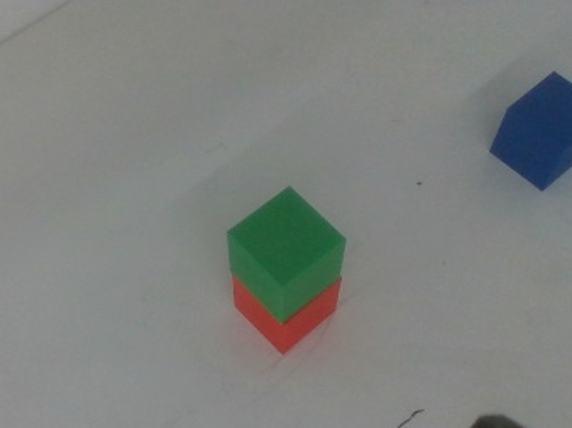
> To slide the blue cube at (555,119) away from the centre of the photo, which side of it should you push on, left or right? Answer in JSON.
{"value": "left"}
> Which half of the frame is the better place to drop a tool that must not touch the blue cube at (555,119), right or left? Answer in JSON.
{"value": "left"}
